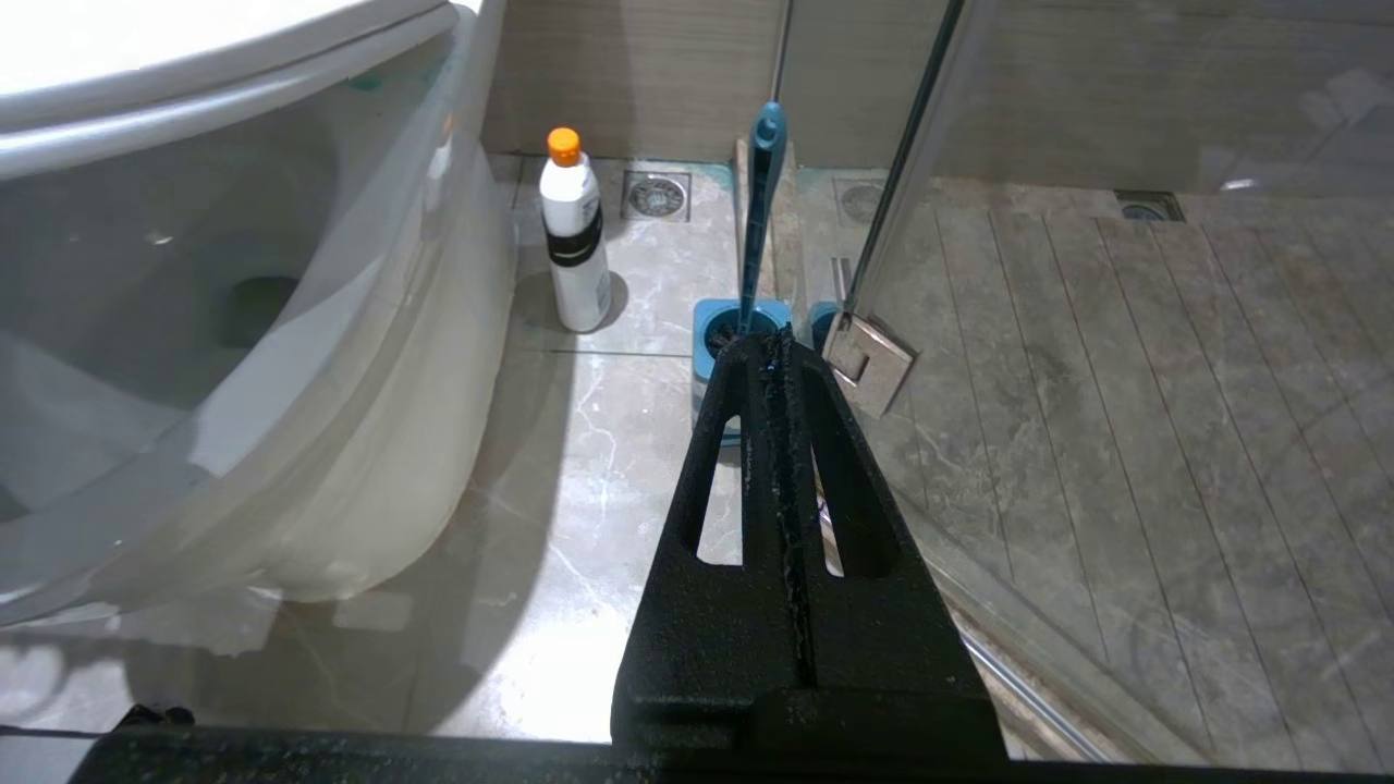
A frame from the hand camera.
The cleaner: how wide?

Around 5.7 centimetres across.

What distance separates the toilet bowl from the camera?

I'd say 61.8 centimetres.

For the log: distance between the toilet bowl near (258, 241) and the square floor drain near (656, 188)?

47.8 centimetres or so.

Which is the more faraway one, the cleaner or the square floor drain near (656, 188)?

the square floor drain

